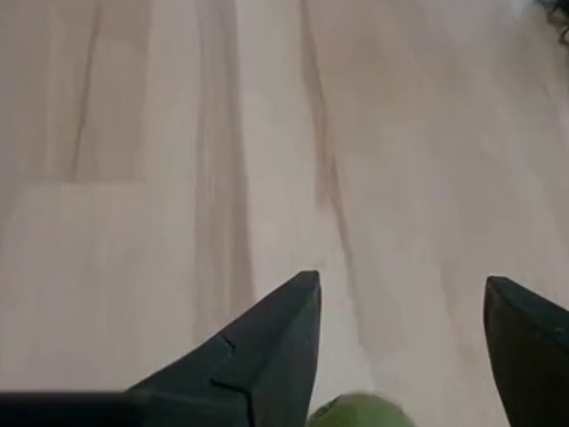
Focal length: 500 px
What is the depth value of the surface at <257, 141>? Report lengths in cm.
25.8
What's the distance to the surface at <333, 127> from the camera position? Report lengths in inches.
10.8
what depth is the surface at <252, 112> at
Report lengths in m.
0.266
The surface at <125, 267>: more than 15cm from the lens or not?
yes
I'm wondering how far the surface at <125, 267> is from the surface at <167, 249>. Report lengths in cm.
1.7
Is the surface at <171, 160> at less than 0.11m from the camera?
no
